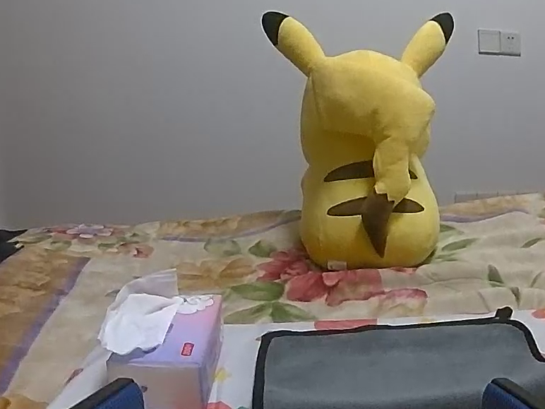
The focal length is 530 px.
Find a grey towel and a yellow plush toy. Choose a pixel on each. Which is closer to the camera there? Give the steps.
Grey towel: pixel (380, 376), depth ≈ 49.5 cm
Yellow plush toy: pixel (368, 109), depth ≈ 75.2 cm
Comparison: 49.5 < 75.2
Closer: grey towel
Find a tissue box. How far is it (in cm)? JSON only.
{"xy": [171, 373], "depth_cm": 44.5}
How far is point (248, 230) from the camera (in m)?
1.03
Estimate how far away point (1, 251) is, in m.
0.84
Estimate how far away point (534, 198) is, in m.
1.12
